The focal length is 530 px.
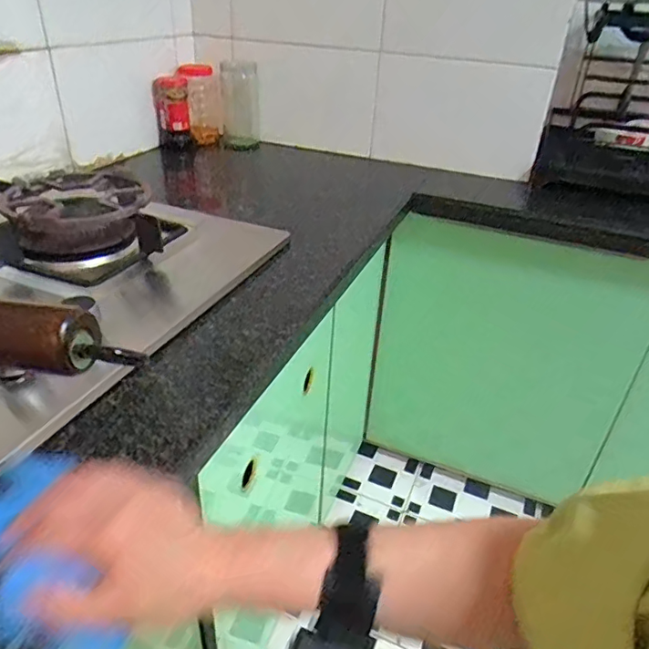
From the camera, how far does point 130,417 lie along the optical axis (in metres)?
0.451

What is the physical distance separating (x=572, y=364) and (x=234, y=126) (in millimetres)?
1087

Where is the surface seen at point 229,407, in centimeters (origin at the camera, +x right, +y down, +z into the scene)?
(-8.5, 7.5, 47.7)

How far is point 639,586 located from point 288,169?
3.688 ft

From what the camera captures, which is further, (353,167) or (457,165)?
(457,165)

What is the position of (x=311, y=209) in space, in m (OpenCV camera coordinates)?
(-0.032, -0.281, 1.296)

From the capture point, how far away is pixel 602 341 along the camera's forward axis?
52.27 inches

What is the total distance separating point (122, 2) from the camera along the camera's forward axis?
101.9cm

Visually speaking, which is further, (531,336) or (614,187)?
(531,336)

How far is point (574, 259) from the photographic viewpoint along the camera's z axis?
3.403 ft

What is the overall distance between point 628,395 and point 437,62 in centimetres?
109.4

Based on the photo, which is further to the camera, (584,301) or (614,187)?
(584,301)

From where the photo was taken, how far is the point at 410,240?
117.0 centimetres

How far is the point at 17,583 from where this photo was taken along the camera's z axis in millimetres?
302

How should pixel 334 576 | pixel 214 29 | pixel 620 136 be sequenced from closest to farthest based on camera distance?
pixel 334 576
pixel 620 136
pixel 214 29

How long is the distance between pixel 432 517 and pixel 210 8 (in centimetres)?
130.5

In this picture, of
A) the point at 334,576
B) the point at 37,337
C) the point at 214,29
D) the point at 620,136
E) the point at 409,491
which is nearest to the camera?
the point at 37,337

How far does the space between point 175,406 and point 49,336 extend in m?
0.246

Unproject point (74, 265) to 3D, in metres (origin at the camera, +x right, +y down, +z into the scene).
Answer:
(-0.307, -0.072, 0.653)

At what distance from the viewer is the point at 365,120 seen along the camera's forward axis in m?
1.207

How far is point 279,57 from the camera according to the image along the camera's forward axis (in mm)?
1203

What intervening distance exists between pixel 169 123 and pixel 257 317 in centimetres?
72.0

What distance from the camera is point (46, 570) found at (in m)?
0.309
